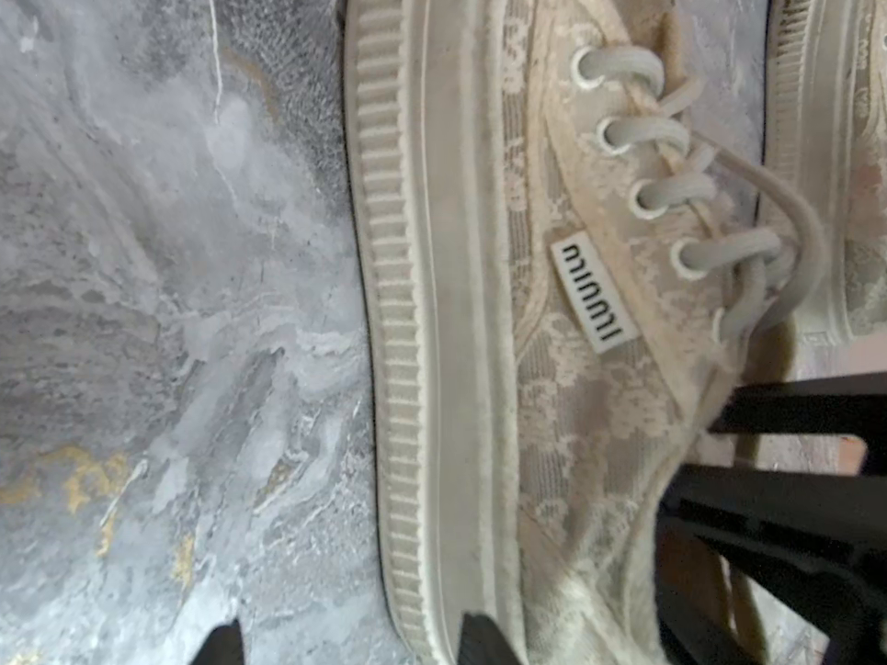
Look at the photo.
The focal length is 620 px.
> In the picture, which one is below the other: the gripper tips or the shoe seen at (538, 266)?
the gripper tips
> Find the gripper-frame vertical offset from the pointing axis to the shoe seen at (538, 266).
3.1 centimetres up
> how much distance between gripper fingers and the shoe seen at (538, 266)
approximately 8.2 centimetres
